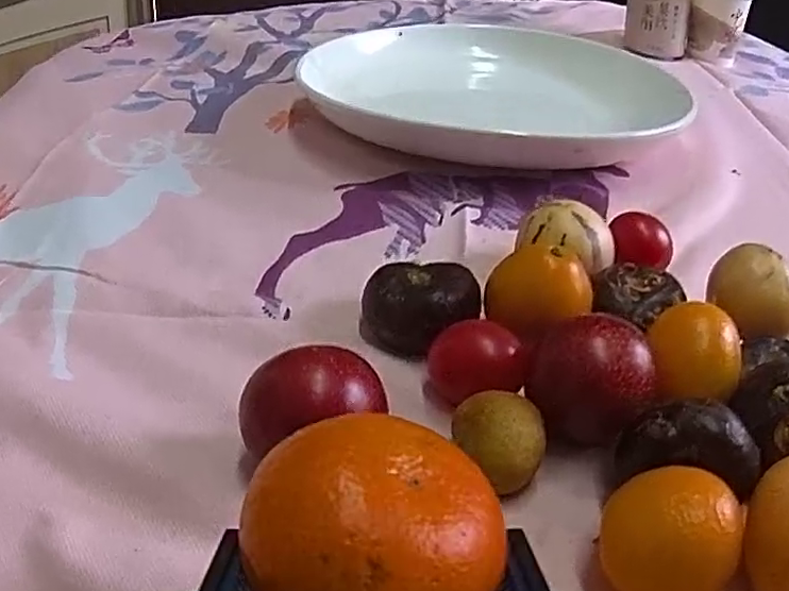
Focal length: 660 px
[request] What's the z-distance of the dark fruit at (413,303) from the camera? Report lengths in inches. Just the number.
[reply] 8.6
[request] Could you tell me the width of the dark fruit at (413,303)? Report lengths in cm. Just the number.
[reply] 4.1
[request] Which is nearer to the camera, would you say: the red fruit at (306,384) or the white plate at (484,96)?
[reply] red fruit
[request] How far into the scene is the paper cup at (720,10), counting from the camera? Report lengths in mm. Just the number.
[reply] 498
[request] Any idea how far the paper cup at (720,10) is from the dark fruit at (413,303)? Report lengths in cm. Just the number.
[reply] 55.1
